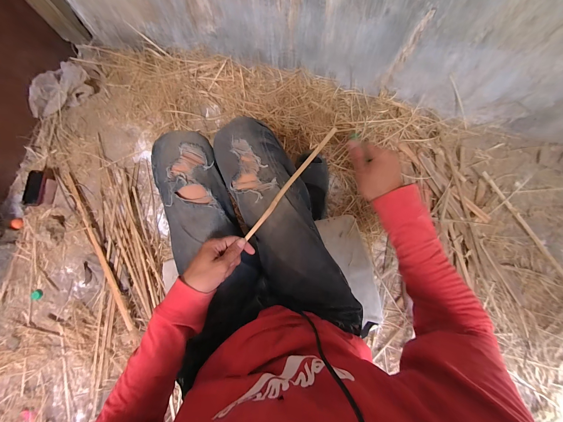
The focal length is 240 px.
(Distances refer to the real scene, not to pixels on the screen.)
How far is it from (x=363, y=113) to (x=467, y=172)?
46.5 cm

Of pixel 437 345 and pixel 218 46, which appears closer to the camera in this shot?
pixel 437 345

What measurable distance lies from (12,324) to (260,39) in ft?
4.44

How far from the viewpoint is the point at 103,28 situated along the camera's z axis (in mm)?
966

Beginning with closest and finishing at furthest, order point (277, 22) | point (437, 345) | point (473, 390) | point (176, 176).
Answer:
point (473, 390), point (437, 345), point (176, 176), point (277, 22)

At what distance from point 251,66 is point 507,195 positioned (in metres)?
1.09

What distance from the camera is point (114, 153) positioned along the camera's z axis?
0.97 meters

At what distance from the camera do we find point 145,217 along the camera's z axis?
91.3 centimetres

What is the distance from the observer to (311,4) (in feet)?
2.28

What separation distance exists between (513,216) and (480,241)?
180mm

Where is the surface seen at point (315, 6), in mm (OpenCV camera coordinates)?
(101, -598, 700)

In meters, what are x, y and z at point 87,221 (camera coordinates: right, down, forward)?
(-0.723, 0.041, 0.892)

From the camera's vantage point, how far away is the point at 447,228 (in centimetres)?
87.0

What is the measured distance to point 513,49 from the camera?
0.68 meters

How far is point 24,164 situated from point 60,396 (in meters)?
0.87

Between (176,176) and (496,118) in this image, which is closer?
(176,176)

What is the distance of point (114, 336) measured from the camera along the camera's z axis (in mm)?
834

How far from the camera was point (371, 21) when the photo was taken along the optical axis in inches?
27.60

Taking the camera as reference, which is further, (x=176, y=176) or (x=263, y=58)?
(x=263, y=58)

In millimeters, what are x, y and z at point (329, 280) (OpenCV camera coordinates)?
(97, 139, 478)

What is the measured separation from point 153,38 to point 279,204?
3.179 ft

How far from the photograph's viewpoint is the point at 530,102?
79.1 centimetres

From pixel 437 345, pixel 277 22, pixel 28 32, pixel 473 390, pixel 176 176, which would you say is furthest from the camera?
pixel 28 32
